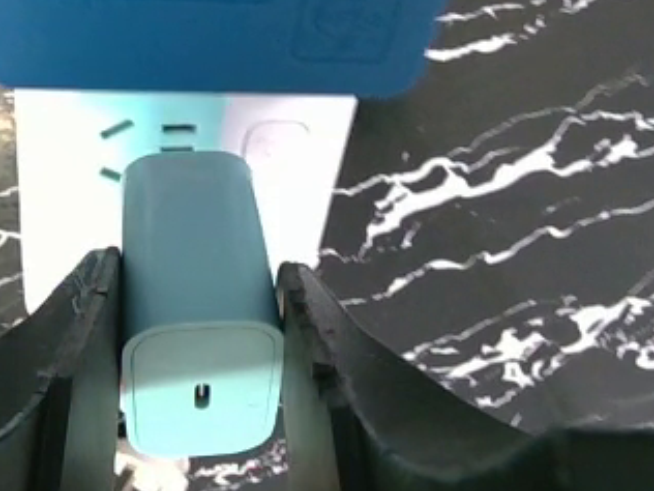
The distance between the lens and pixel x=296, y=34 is 3.9 inches.
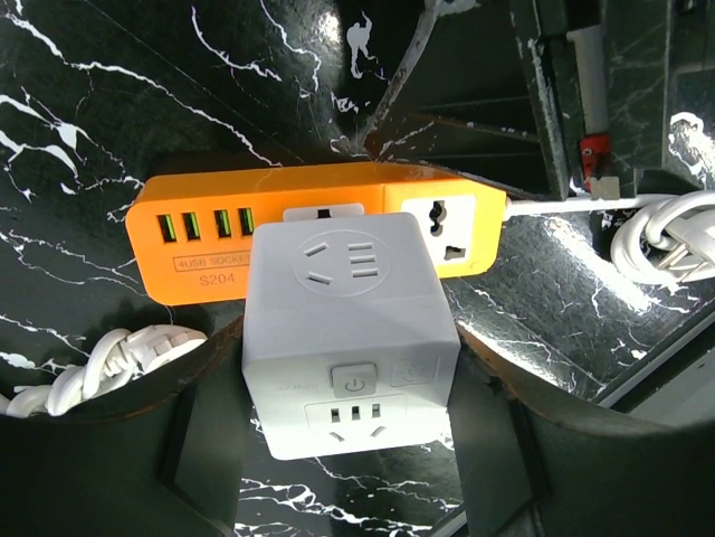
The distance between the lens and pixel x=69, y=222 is 7.7 inches.
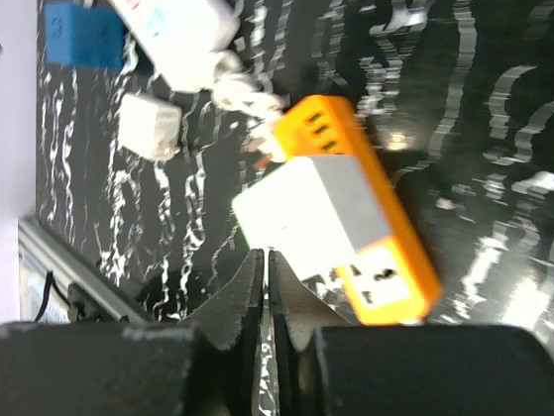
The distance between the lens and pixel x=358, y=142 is 10.3 inches.
